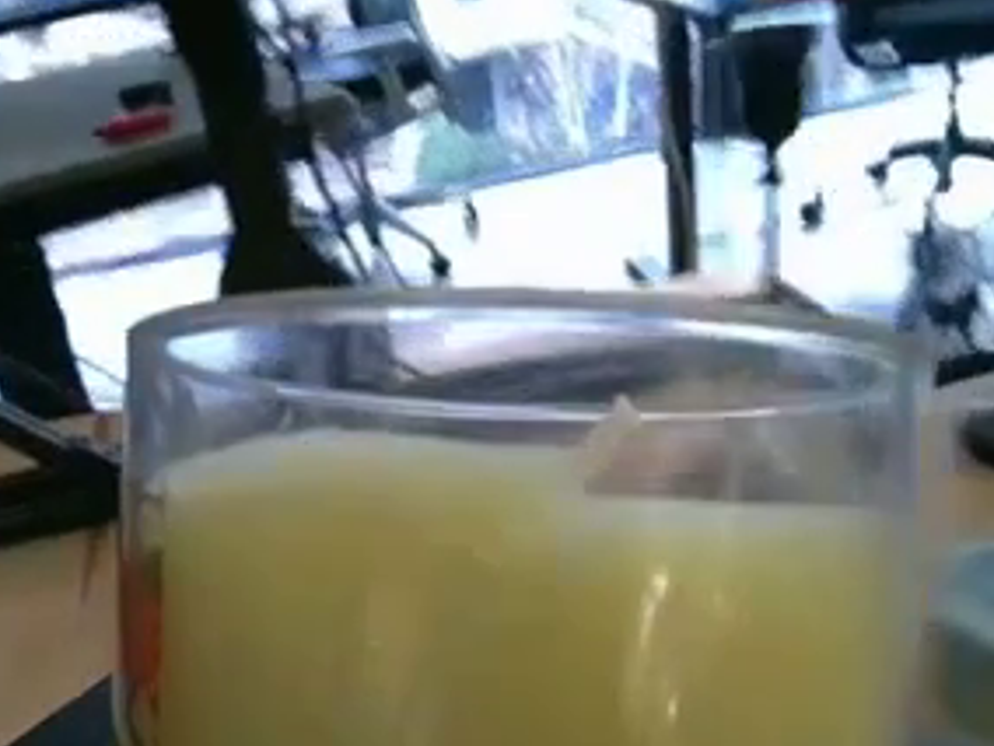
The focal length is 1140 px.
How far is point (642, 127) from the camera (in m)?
3.84
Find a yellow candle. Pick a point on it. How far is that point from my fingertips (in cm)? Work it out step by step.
Where the fingertips would meet: at (465, 681), depth ≈ 10.9 cm
Yellow candle: at (516, 730), depth ≈ 5.7 cm
Forward = object depth − fingertip depth = 5.7 − 10.9 = -5.2 cm
Right of the fingertips ≈ -0.2 cm
Down from the fingertips ≈ -0.6 cm
Total distance = √(forward² + right² + down²) = √((-5.2)² + (-0.2)² + (-0.6)²) = 5.2 cm
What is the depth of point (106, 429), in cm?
92.4
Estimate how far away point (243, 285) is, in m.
0.71
